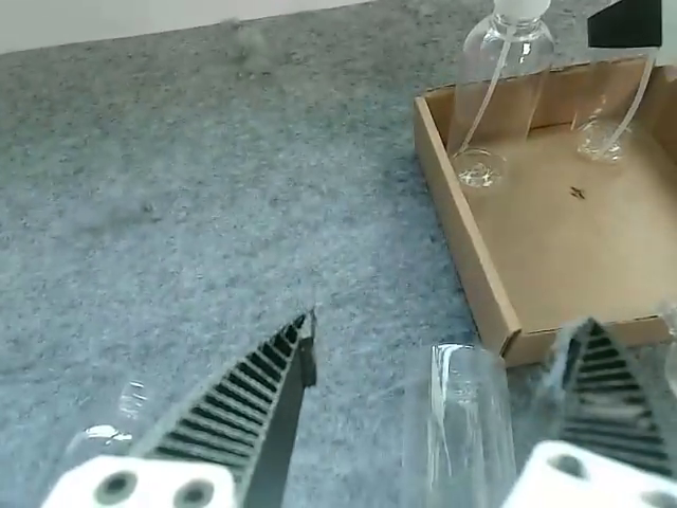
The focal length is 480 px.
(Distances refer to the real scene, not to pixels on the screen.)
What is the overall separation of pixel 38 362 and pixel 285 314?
0.124 metres

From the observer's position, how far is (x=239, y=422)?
0.090m

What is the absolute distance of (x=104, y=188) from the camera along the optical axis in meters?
0.301

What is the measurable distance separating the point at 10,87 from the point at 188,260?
23.6 cm

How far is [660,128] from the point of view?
28.5cm

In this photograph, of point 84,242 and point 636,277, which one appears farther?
point 84,242

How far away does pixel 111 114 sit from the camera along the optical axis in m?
0.340

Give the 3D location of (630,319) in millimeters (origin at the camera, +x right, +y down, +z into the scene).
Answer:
(116, 26, 190)

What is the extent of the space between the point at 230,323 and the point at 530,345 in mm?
141

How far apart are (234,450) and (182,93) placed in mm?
318

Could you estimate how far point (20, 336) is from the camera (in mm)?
247

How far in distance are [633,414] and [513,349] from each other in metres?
0.115

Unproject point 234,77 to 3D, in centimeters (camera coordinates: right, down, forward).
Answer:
(-7.6, -13.0, 35.5)

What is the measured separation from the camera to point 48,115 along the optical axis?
1.128 ft

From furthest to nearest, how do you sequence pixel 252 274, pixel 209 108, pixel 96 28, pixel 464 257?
pixel 96 28
pixel 209 108
pixel 252 274
pixel 464 257

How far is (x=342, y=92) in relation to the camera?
338mm

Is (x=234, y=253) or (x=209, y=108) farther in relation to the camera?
(x=209, y=108)

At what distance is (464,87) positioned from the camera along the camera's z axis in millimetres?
231

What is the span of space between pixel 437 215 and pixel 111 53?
29.5 centimetres

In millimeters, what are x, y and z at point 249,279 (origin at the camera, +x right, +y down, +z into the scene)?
(-47, 14, 257)

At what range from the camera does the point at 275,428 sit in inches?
3.75

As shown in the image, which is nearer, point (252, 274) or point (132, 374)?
point (132, 374)

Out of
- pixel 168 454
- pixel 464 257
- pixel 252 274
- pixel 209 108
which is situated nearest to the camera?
pixel 168 454
